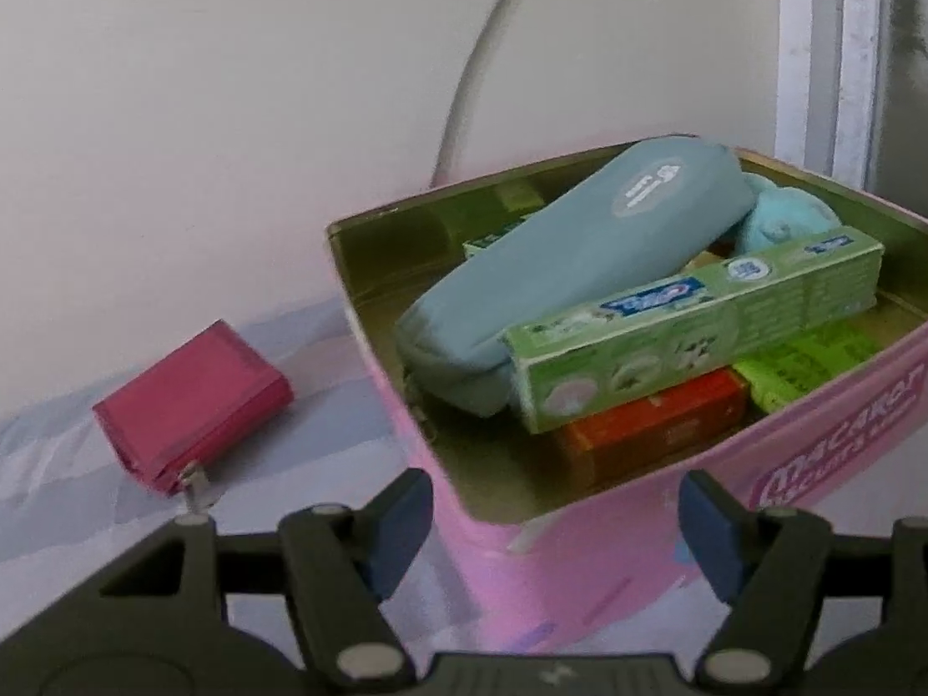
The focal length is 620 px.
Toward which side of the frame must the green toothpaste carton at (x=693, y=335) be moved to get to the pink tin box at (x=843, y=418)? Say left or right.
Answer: right
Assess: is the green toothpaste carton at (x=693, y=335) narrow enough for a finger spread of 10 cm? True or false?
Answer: true
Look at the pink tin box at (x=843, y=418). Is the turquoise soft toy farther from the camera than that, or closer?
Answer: farther
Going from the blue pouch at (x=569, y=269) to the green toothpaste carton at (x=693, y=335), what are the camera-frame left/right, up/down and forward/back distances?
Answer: 5.3 cm to the right; 3.3 cm down; 3.9 cm back
